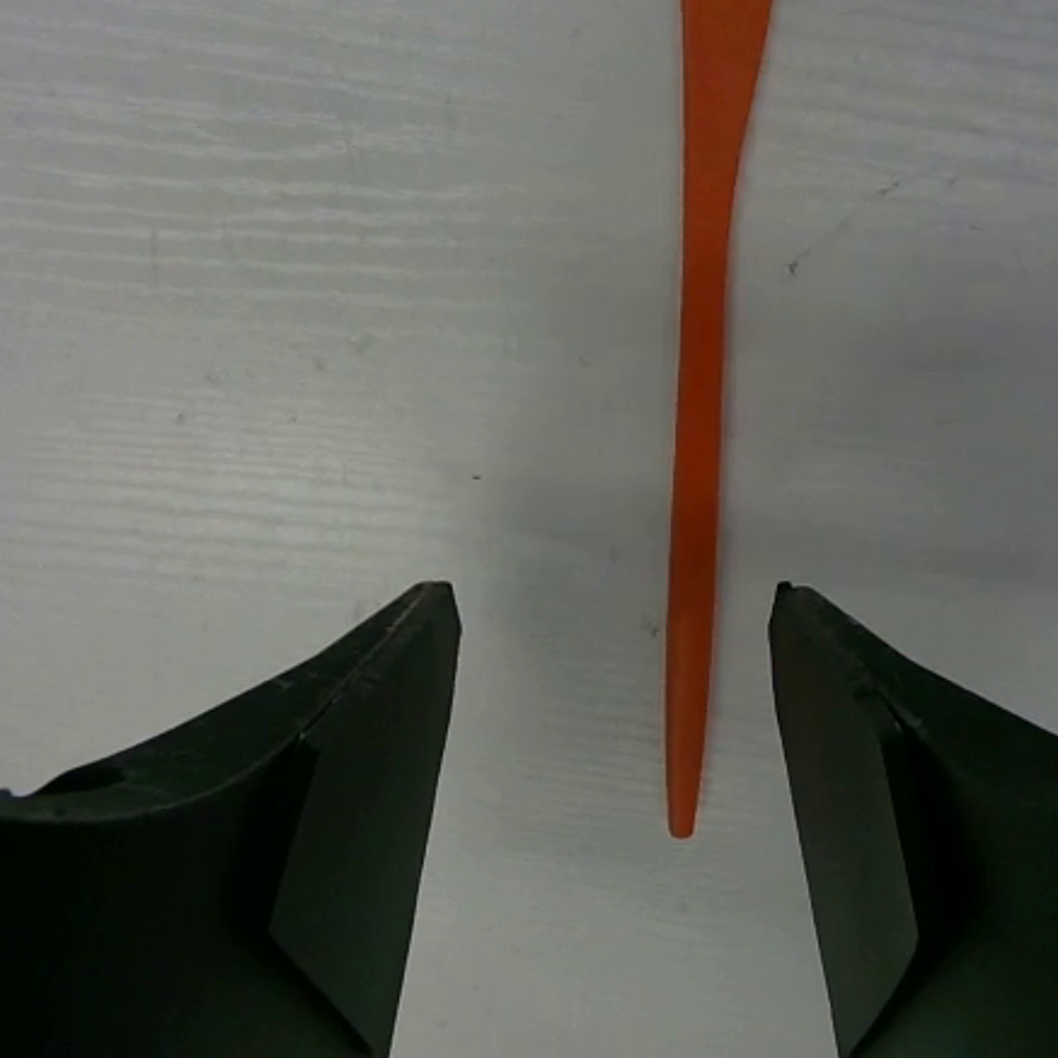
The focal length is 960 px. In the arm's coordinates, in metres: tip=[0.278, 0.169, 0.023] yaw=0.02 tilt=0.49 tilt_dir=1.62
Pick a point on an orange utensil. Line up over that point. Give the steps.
Orange utensil: at (710, 95)
Where the gripper would land: (613, 550)
Error right in the picture ≈ 0.015 m
Error up in the picture ≈ 0.074 m
Picture right, in the arm's axes = (cos(yaw), sin(yaw)) = (cos(0.02), sin(0.02)) = (1.000, 0.020)
Picture up, in the arm's axes = (-sin(yaw), cos(yaw)) = (-0.020, 1.000)
Move = error right × picture right + error up × picture up = 0.015 × (1.000, 0.020) + 0.074 × (-0.020, 1.000) = (0.014, 0.074) m
New position = tip + move = (0.278, 0.169) + (0.014, 0.074) = (0.292, 0.243) m
Distance to move = √(0.014² + 0.074²) = 0.075 m
Lined up before moving (within 0.02 m)? 0.075 ≥ 0.02, so no
